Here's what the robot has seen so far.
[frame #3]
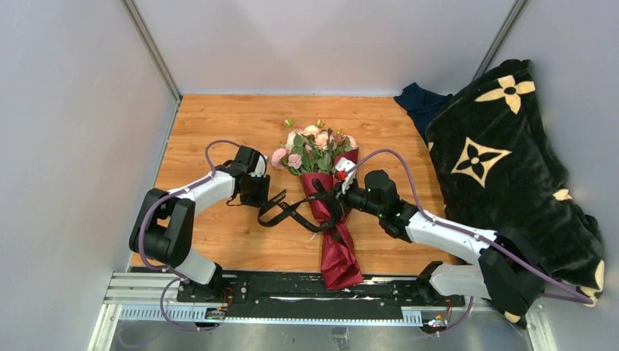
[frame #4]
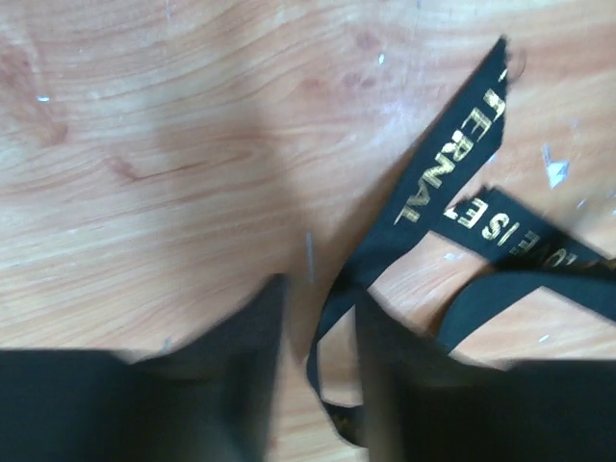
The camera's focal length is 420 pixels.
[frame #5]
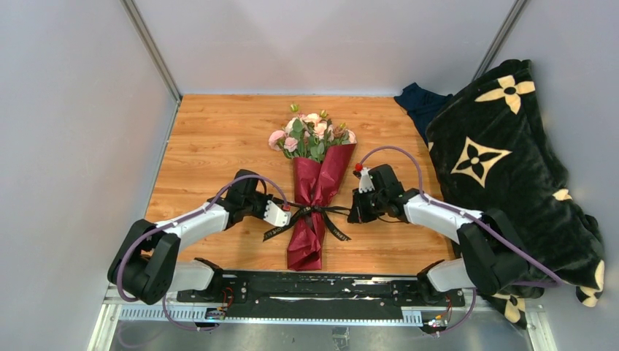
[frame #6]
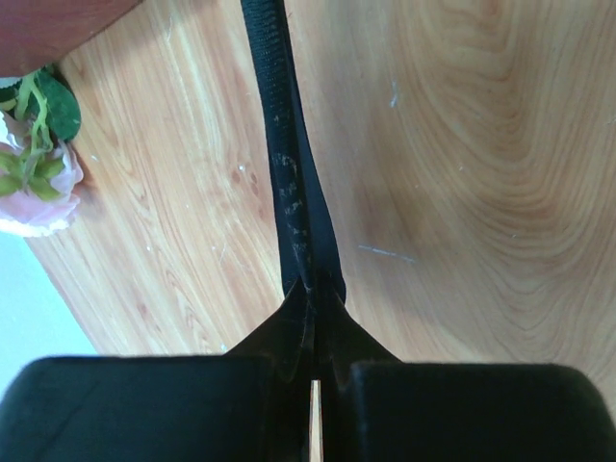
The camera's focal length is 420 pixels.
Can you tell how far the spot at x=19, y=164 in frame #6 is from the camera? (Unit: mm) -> around 248 mm
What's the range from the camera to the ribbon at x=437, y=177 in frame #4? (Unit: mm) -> around 139 mm
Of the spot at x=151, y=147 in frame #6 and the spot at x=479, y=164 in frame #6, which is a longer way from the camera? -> the spot at x=151, y=147 in frame #6
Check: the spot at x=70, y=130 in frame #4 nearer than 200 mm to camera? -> yes
